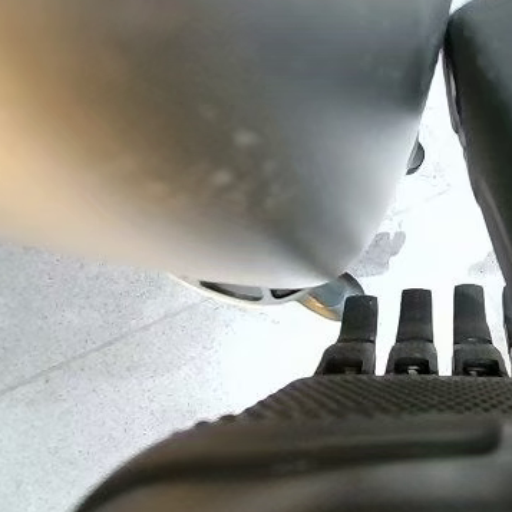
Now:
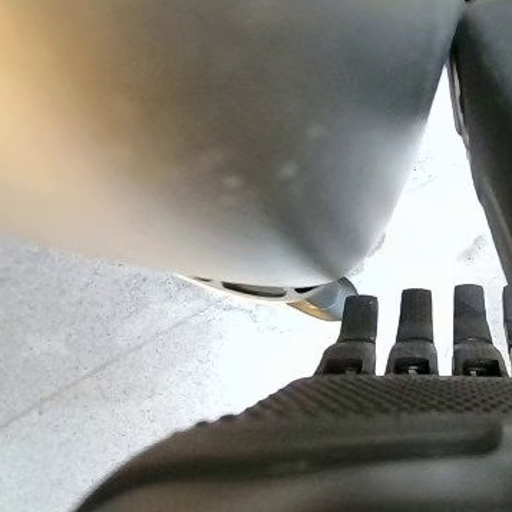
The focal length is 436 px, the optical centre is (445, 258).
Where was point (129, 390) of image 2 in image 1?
[133, 368]
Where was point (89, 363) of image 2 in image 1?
[98, 337]
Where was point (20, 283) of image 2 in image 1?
[43, 253]
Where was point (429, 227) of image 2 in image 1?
[442, 236]
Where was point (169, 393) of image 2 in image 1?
[171, 375]
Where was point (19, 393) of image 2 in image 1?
[29, 359]
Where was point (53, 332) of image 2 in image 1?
[68, 303]
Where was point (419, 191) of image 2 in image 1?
[435, 199]
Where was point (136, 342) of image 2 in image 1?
[145, 321]
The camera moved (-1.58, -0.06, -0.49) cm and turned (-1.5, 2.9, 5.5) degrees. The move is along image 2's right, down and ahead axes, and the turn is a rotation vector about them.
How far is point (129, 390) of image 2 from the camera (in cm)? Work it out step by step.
Match in image 1: (133, 368)
Lens distortion: small
With the camera's turn undone = (133, 368) rotated by (1.5, -2.9, -5.5) degrees = (113, 391)
Shift in x = 113 - 129 = -16 px
Pixels from centre = 113 - 445 = -332 px
Depth = (focal length * move right - pixels from centre * move ahead) / shift = (436 * (-1.58) - (-332) * (-0.49)) / (-16) = (-688.88 - 162.68) / (-16) = -851.56 / (-16) = 53.2 cm
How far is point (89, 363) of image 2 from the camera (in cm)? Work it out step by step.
Match in image 1: (98, 337)
Lens distortion: small
With the camera's turn undone = (98, 337) rotated by (1.5, -2.9, -5.5) degrees = (72, 364)
Shift in x = 72 - 89 = -17 px
Pixels from centre = 72 - 445 = -373 px
Depth = (focal length * move right - pixels from centre * move ahead) / shift = (436 * (-1.58) - (-373) * (-0.49)) / (-17) = (-688.88 - 182.77) / (-17) = -871.65 / (-17) = 51.3 cm
